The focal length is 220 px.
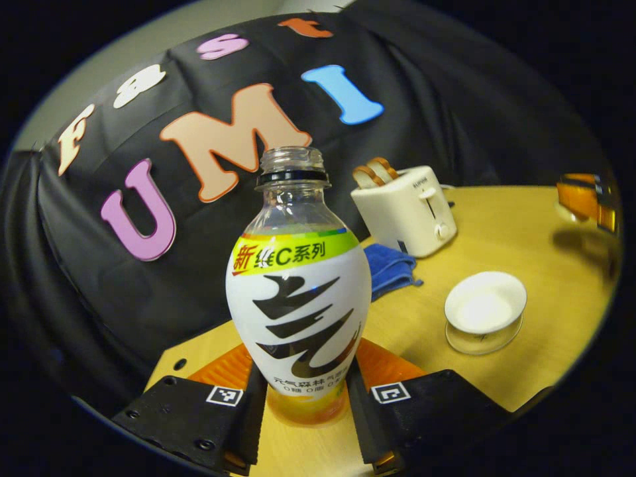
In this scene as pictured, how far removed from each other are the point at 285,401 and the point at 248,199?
58.2cm

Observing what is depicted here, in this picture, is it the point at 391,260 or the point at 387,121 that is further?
the point at 387,121

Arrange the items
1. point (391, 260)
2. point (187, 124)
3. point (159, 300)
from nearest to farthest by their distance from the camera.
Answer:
point (391, 260) < point (187, 124) < point (159, 300)

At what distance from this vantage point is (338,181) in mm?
659

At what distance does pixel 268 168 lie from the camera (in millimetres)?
80

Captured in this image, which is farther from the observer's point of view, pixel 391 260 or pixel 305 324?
pixel 391 260

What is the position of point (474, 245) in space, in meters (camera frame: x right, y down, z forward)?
(0.303, 0.014, 0.329)

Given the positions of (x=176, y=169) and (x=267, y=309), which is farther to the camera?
(x=176, y=169)

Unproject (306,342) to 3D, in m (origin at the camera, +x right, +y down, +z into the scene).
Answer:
(-0.004, 0.042, 0.068)

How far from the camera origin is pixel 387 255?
0.42 meters

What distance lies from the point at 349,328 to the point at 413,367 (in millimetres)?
50

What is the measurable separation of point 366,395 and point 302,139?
0.68 metres

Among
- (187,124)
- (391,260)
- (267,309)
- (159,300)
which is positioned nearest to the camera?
(267,309)

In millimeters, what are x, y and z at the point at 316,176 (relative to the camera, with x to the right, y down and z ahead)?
(0, -28, 82)

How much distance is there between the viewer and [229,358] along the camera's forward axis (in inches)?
3.57

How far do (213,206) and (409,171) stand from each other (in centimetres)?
52.8

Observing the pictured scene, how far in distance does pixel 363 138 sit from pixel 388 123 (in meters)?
0.12

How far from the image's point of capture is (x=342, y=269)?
71 millimetres

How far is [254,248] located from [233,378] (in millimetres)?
73

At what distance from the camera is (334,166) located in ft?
2.11

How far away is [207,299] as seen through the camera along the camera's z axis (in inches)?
24.42

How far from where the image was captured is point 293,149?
0.08 metres

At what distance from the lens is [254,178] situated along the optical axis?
57.7cm
